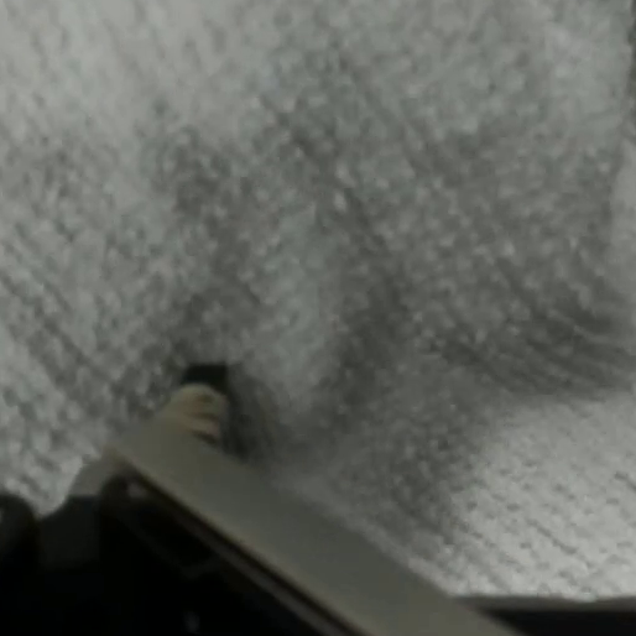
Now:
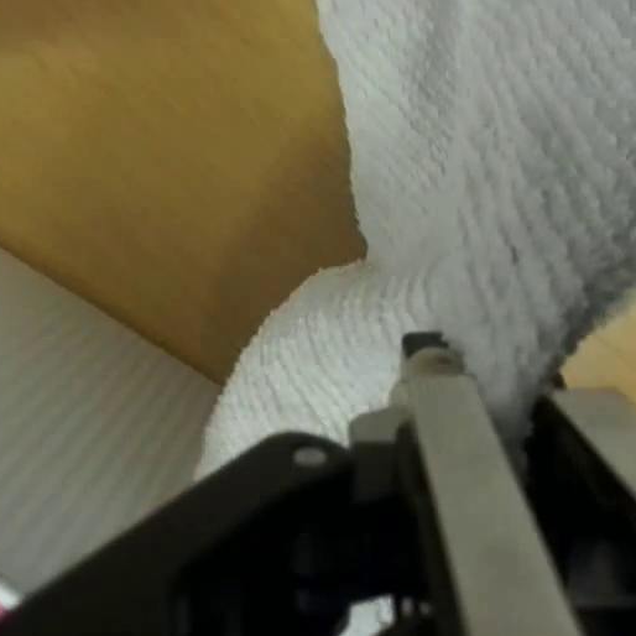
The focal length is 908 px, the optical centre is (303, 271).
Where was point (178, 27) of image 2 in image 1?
out of view
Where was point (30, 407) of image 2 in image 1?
out of view
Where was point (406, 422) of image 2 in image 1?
on the gripper
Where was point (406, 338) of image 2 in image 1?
moved
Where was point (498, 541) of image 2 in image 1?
on the gripper
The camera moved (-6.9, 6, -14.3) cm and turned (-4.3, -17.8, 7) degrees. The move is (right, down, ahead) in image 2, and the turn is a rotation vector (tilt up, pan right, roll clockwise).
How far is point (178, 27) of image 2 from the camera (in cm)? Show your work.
Match in image 1: out of view, so can't triangulate
Depth by eye ≈ 32.8 cm
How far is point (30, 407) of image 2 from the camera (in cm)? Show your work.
Match in image 1: out of view, so can't triangulate
Depth by eye ≈ 27.6 cm
